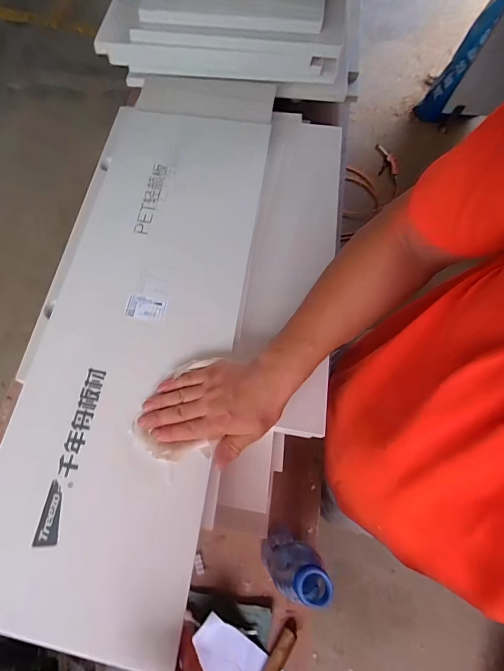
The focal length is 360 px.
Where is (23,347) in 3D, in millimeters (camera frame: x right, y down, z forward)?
(-964, 52, 1364)

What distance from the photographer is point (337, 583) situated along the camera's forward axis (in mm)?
1274

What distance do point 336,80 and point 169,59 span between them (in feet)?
1.02

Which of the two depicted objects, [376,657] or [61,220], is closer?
[376,657]

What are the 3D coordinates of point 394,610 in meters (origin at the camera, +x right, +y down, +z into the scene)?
(0.434, 0.891, 1.256)

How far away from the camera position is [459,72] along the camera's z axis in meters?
1.95

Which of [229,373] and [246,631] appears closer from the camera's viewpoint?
[229,373]

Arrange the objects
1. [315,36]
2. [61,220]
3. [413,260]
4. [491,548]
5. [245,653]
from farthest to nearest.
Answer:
[61,220]
[315,36]
[245,653]
[413,260]
[491,548]

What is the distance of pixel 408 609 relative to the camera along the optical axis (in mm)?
1260

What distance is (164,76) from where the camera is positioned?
2.213ft

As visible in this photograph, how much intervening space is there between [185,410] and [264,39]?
63.5 centimetres

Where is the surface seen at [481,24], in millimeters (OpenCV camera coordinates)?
(976, -1377, 1791)

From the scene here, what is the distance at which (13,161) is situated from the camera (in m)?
1.80

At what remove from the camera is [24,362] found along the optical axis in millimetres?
493

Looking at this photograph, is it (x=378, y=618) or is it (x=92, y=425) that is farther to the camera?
(x=378, y=618)

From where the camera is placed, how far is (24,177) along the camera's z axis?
69.48 inches

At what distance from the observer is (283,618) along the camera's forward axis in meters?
0.55

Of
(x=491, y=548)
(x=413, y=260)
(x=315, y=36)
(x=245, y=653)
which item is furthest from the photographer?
(x=315, y=36)

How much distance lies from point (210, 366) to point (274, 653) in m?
0.43

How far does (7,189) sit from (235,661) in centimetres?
219.4

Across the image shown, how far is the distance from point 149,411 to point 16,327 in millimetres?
1295

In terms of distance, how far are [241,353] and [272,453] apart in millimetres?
160

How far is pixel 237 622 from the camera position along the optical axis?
0.54 metres
